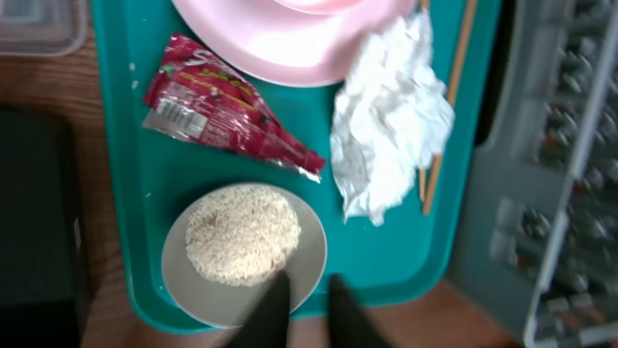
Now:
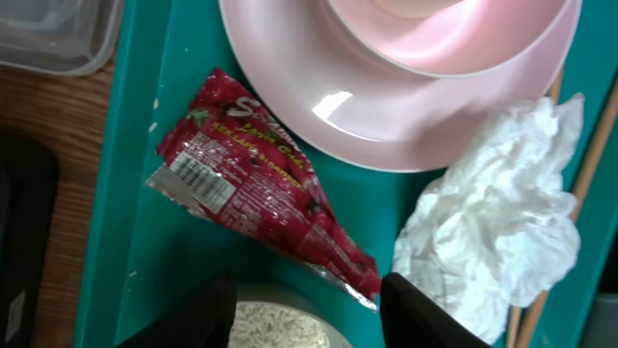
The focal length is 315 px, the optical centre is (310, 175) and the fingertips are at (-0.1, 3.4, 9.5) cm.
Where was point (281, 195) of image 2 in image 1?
[241, 117]
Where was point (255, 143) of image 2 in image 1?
[214, 83]
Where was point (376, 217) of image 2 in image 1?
[312, 123]
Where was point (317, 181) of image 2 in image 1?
[263, 101]
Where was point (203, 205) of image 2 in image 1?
[187, 134]
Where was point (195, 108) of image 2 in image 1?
[165, 64]
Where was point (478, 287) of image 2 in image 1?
[385, 155]
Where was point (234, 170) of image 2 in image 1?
[203, 105]
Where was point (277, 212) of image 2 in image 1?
[241, 129]
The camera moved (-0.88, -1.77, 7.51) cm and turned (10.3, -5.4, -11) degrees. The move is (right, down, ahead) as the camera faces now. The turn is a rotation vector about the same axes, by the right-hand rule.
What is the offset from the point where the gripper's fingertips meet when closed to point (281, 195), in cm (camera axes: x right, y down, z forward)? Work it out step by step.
Match in image 1: (241, 117)
Lens distortion: small
Corrected for the turn = (241, 117) rotated by (-10.3, 5.4, 11) degrees = (279, 166)
Shift in y = 166 - 195 = -29 px
Pixels from centre = 166 - 175 = -9 px
Depth = (focal length * move down - pixels from centre * move ahead) / shift = (315 * (-1.77) - (-9) * 7.51) / (-29) = (-557.55 - (-67.59)) / (-29) = -489.96 / (-29) = 16.9 cm
Right of the camera = (x - centre x) * depth / focal length = (281 - 310) * 16.9 / 315 = -1.6 cm
Down from the camera = (y - centre y) * depth / focal length = (195 - 175) * 16.9 / 315 = 1.1 cm
Offset = (right, down, depth) - fingertips = (-1.6, 1.1, 16.9) - (-0.1, 3.4, 9.5) = (-1.5, -2.3, 7.4) cm
Would the fingertips close on that exact spot? no
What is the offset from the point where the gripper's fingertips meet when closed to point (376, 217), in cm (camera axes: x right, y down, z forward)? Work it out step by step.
Match in image 1: (312, 123)
Lens distortion: small
Corrected for the turn = (312, 123) rotated by (-10.3, 5.4, 11) degrees = (346, 184)
Shift in y = 184 - 217 = -33 px
Pixels from centre = 184 - 175 = 9 px
Depth = (focal length * move down - pixels from centre * move ahead) / shift = (315 * (-1.77) - 9 * 7.51) / (-33) = (-557.55 - 67.59) / (-33) = -625.14 / (-33) = 18.9 cm
Right of the camera = (x - centre x) * depth / focal length = (376 - 310) * 18.9 / 315 = 4.0 cm
Down from the camera = (y - centre y) * depth / focal length = (217 - 175) * 18.9 / 315 = 2.5 cm
Offset = (right, down, depth) - fingertips = (4.0, 2.5, 18.9) - (-0.1, 3.4, 9.5) = (4.1, -0.9, 9.4) cm
Would the fingertips close on that exact spot? no
